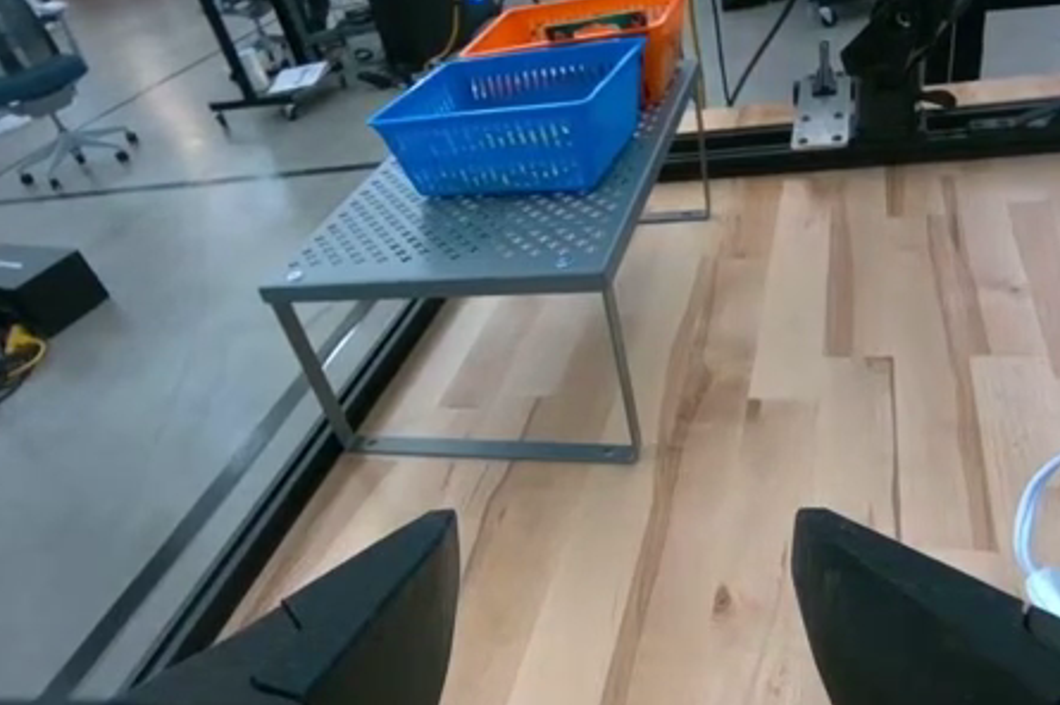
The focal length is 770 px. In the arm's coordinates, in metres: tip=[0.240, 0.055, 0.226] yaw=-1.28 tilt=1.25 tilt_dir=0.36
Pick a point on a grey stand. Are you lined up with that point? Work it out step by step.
Grey stand: at (403, 244)
Going straight down, the gripper lands: below the image
Offset right in the image ~ -0.131 m
Offset up in the image ~ 0.346 m
Image right, in the arm's axes = (cos(yaw), sin(yaw)) = (cos(-1.28), sin(-1.28)) = (0.287, -0.958)
Image up, in the arm's axes = (-sin(yaw), cos(yaw)) = (0.958, 0.287)
Move = offset right * image right + offset up * image up = -0.131 * (0.287, -0.958) + 0.346 * (0.958, 0.287) = (0.294, 0.225) m
Goal = tip + move = (0.240, 0.055) + (0.294, 0.225) = (0.534, 0.280) m
Length of the move = sqrt(0.294**2 + 0.225**2) = 0.370 m
Lined up (within 0.02 m)? 0.370 >= 0.02, so no
